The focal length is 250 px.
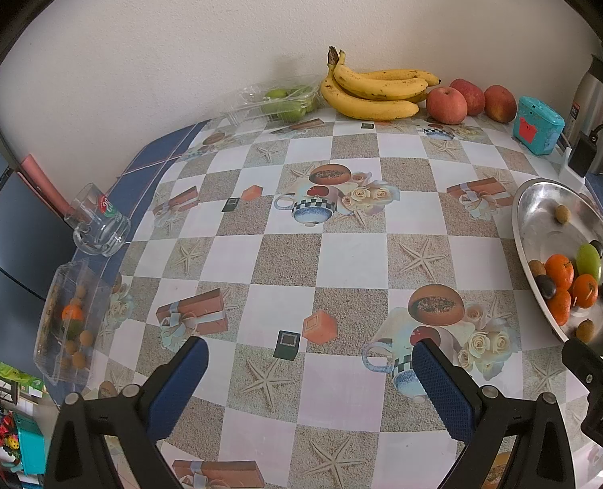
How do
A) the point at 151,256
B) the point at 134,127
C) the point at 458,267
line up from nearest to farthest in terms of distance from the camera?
the point at 458,267 < the point at 151,256 < the point at 134,127

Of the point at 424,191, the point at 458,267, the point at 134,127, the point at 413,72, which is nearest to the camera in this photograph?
the point at 458,267

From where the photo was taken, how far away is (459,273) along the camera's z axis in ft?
0.641

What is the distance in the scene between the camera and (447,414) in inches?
2.43

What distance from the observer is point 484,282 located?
7.22 inches

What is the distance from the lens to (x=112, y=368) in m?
0.217

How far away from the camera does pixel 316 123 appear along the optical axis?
1.270 ft

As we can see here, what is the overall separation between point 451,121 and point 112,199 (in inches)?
28.18

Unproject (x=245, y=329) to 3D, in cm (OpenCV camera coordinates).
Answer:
(-5.2, 7.7, 21.3)

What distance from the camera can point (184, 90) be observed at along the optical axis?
18.86 inches

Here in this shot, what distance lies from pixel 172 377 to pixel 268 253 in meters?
0.190

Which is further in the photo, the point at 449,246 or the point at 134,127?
the point at 134,127

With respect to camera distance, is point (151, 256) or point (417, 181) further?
point (151, 256)

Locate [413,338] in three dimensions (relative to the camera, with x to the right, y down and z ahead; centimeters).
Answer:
(9.1, 7.5, 17.4)

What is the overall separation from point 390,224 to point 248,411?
224 mm

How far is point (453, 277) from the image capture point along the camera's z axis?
0.641 ft

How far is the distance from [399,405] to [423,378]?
9.1 cm

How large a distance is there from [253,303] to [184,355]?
144mm

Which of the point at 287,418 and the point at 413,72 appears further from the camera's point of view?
the point at 413,72

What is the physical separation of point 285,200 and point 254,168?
9.2 centimetres

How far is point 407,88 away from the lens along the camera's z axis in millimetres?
314

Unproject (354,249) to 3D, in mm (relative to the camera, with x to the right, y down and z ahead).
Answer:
(51, 4, 236)

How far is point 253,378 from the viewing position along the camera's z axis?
18.5cm
